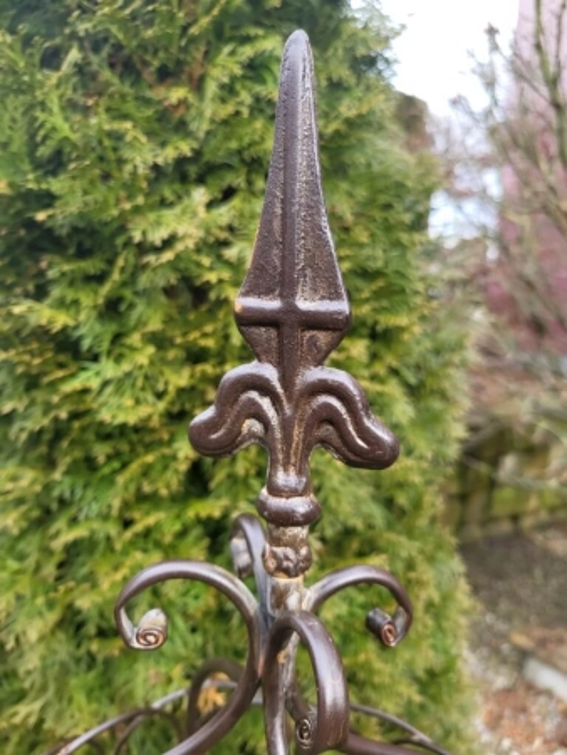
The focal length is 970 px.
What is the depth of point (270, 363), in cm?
31.0
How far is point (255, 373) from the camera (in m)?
0.309
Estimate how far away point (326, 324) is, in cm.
30.1
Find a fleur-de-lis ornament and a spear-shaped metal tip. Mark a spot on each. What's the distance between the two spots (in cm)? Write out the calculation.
Fleur-de-lis ornament: at (291, 339), depth ≈ 30.4 cm
Spear-shaped metal tip: at (292, 235), depth ≈ 29.7 cm
Offset in the image plane ≈ 3.2 cm
Depth offset = 30.4 - 29.7 = 0.7 cm
Straight-line distance = sqrt(offset in the image plane^2 + depth offset^2) = sqrt(3.2^2 + 0.7^2) = 3.3 cm
